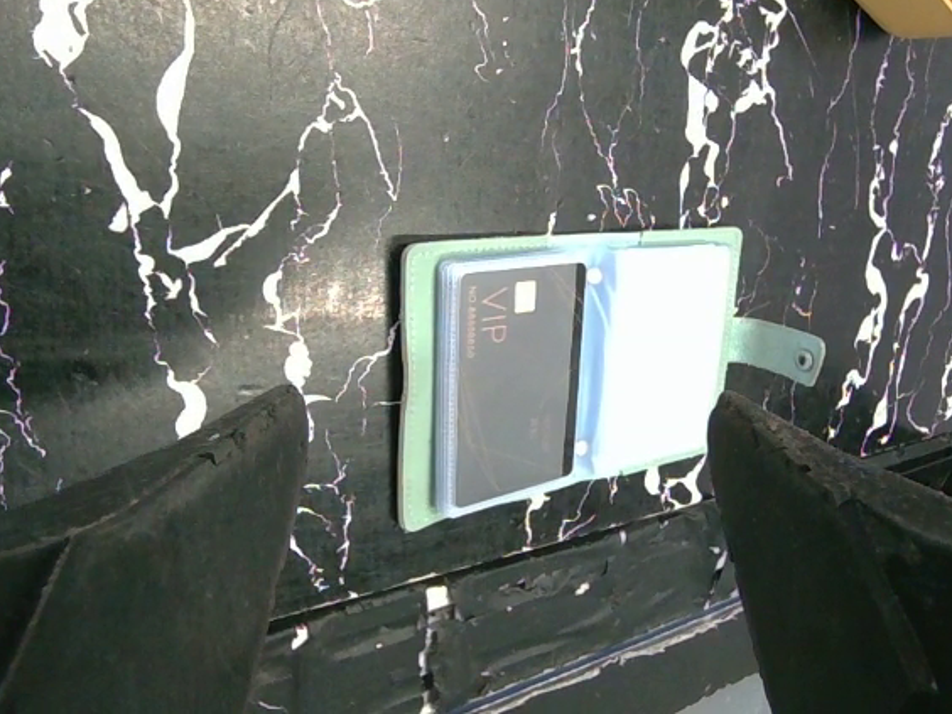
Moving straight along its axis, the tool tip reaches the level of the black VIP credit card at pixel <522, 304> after 8.6 centimetres.
